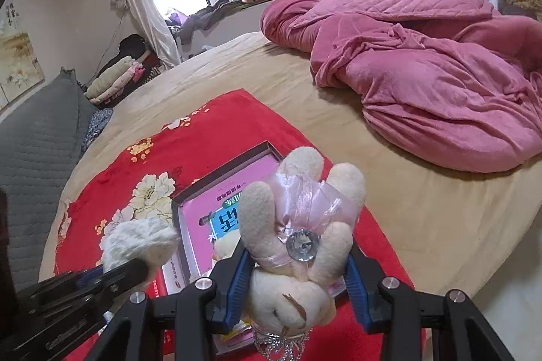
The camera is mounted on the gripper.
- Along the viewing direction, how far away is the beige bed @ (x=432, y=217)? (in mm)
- 293 mm
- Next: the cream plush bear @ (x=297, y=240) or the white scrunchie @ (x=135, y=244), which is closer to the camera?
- the cream plush bear
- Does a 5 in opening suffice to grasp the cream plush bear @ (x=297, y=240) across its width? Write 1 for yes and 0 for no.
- 1
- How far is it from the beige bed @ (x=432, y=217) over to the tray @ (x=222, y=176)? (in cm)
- 37.5 cm
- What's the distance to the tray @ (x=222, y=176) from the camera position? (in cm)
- 43.1 cm
